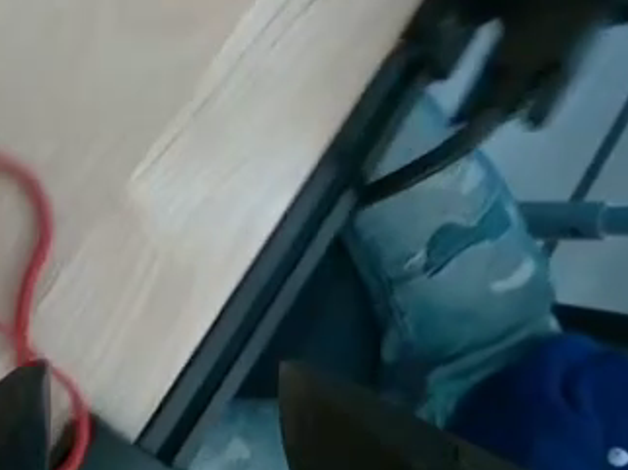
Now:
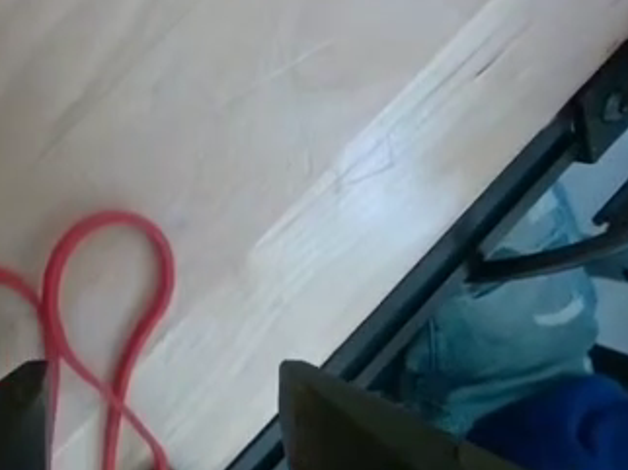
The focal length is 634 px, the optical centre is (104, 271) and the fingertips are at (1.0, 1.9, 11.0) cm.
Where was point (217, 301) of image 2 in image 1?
[105, 235]
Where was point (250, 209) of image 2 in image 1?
[118, 143]
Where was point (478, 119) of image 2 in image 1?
[322, 45]
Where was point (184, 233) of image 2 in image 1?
[55, 171]
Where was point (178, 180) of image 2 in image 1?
[37, 122]
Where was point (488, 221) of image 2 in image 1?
[363, 143]
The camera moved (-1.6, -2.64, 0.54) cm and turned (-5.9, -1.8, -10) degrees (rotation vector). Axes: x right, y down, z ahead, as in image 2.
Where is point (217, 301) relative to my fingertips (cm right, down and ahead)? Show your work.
Match in image 1: (105, 235)
Lens distortion: small
Corrected for the turn = (105, 235) rotated by (5.9, 1.8, 10) degrees = (137, 172)
Parallax in y = 172 - 301 = -129 px
Pixels from centre = 172 - 271 = -99 px
Depth = (focal length × move down - pixels from centre × move ahead) / parallax = (634 × (-2.64) - (-99) × 0.54) / (-129) = (-1673.76 - (-53.46)) / (-129) = -1620.3 / (-129) = 12.6 cm
Right of the camera = (x - centre x) × depth / focal length = (217 - 104) × 12.6 / 634 = 2.2 cm
Down from the camera = (y - centre y) × depth / focal length = (301 - 271) × 12.6 / 634 = 0.6 cm
From the fingertips = (right, down, depth) - fingertips = (2.2, 0.6, 12.6) - (1.0, 1.9, 11.0) = (1.2, -1.3, 1.6) cm
Is that point where the fingertips would close? no
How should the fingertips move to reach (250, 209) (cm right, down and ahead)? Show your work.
Match in image 1: (118, 143)
Lens distortion: small
Corrected for the turn = (118, 143) rotated by (5.9, 1.8, 10) degrees = (167, 80)
Parallax in y = 80 - 209 = -129 px
Pixels from centre = 80 - 271 = -191 px
Depth = (focal length × move down - pixels from centre × move ahead) / parallax = (634 × (-2.64) - (-191) × 0.54) / (-129) = (-1673.76 - (-103.14)) / (-129) = -1570.62 / (-129) = 12.2 cm
Right of the camera = (x - centre x) × depth / focal length = (250 - 104) × 12.2 / 634 = 2.8 cm
Down from the camera = (y - centre y) × depth / focal length = (209 - 271) × 12.2 / 634 = -1.2 cm
From the fingertips = (right, down, depth) - fingertips = (2.8, -1.2, 12.2) - (1.0, 1.9, 11.0) = (1.8, -3.1, 1.2) cm
Is that point where the fingertips would close? no
